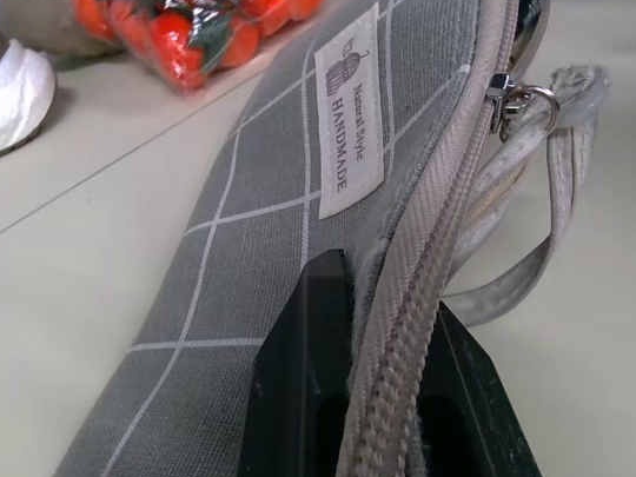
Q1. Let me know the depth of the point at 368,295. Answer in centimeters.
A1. Looks like 6.9 cm.

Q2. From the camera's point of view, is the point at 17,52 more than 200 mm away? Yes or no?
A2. yes

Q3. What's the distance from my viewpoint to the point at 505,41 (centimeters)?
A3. Its depth is about 8.8 cm.

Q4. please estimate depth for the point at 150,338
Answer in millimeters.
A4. I'd say 127 mm.

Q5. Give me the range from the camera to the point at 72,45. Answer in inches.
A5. 12.9 in.

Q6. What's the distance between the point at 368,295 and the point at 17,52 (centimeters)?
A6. I'd say 30.1 cm.

